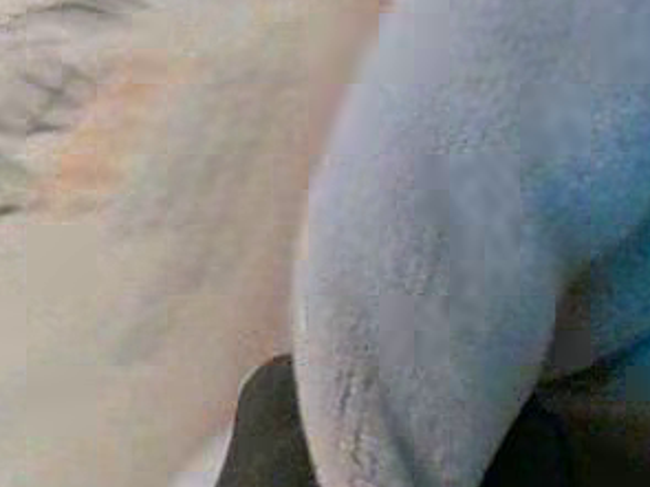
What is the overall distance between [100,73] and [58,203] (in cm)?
14.1

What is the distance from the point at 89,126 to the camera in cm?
66.3

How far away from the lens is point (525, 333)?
0.066 m

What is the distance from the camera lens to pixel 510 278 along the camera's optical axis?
0.066 m

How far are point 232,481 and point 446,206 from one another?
0.083 feet

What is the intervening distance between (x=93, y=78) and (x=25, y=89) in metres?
0.054

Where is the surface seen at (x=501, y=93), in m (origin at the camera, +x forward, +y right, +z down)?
(0.068, 0.013, -0.011)

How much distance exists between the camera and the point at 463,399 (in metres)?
0.064

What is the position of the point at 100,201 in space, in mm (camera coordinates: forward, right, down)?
(622, -157, -28)

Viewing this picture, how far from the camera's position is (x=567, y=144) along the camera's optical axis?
0.228 ft

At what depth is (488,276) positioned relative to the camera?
0.065 metres

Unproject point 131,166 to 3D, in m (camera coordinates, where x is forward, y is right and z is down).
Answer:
(0.652, -0.142, -0.055)

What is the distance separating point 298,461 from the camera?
0.206ft

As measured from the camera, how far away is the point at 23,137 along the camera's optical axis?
0.634 m

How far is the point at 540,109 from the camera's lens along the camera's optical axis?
69 millimetres
